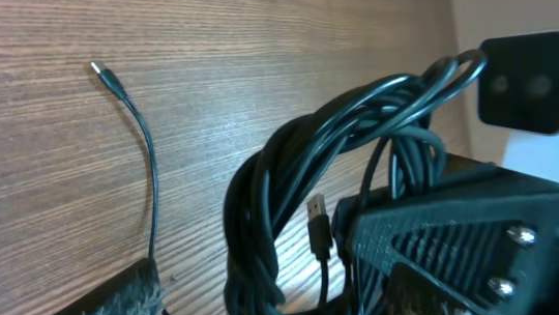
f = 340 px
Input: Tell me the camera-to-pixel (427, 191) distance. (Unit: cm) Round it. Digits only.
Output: 13
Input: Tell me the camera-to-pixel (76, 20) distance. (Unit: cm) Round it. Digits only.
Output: 21
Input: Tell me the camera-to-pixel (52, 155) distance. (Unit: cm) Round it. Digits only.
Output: 20
